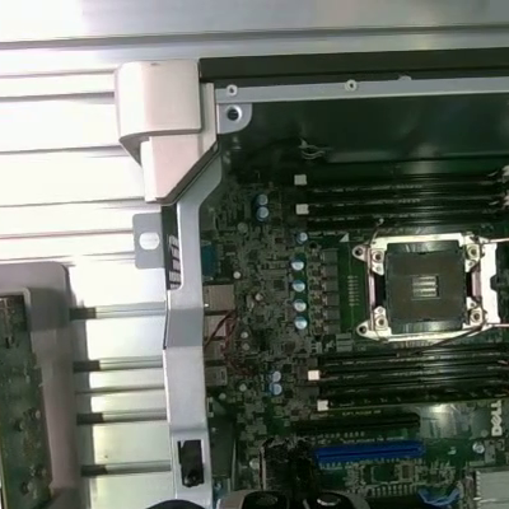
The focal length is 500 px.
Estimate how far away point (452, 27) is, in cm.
37.0
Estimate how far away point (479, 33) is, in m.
0.370
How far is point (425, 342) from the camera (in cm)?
36.2
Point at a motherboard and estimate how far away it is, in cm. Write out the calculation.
Position in the image: (409, 317)
Edges: (403, 162), (414, 494)
Apparent size = sqrt((414 - 403)^2 + (494 - 162)^2) = 332 px
Physical size ≈ 24.1 cm
Distance = focal length * physical size / apparent size = 500 * 24.1 / 332 = 36.3 cm
